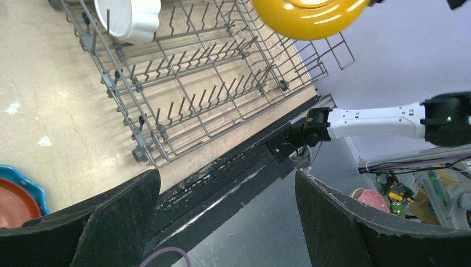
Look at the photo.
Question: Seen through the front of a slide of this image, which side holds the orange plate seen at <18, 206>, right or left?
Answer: left

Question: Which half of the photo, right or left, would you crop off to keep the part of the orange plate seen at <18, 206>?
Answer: right

